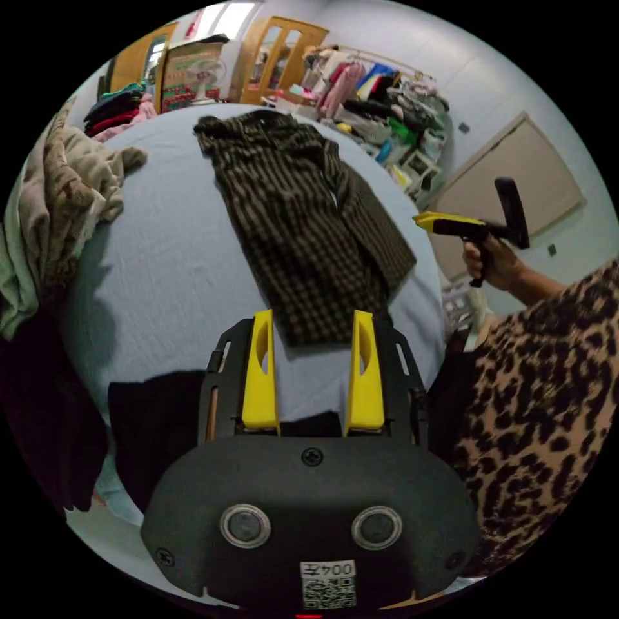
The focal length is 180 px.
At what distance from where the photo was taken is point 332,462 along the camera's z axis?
4.4cm

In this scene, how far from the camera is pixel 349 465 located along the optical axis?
0.044 meters

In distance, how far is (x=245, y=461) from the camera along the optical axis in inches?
1.69

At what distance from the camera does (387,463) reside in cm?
4.3

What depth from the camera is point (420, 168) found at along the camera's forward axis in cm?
158.2

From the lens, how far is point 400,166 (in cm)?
167.0
